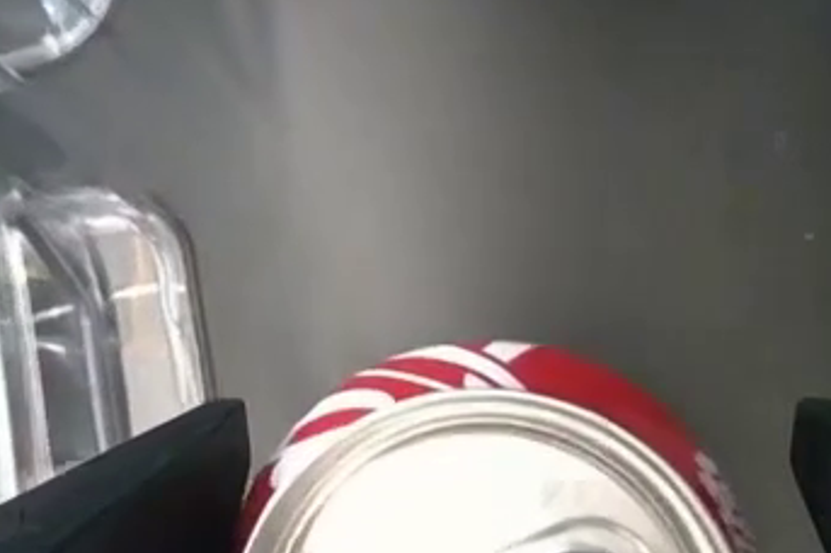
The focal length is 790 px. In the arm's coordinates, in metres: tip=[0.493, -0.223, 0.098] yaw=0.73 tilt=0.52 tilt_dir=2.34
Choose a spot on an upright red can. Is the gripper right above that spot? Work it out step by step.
Upright red can: pixel (502, 551)
Where the gripper would land: (532, 441)
Offset right in the image ≈ -0.004 m
Offset up in the image ≈ -0.011 m
Image right, in the arm's axes = (cos(yaw), sin(yaw)) = (cos(0.73), sin(0.73)) = (0.745, 0.667)
Image up, in the arm's axes = (-sin(yaw), cos(yaw)) = (-0.667, 0.745)
Move = offset right × image right + offset up × image up = -0.004 × (0.745, 0.667) + (-0.011) × (-0.667, 0.745) = (0.004, -0.011) m
Target = tip + move = (0.493, -0.223) + (0.004, -0.011) = (0.497, -0.234) m
Length of the move = √(0.004² + (-0.011)²) = 0.012 m
Lined up (within 0.02 m)? 0.012 < 0.02, so yes
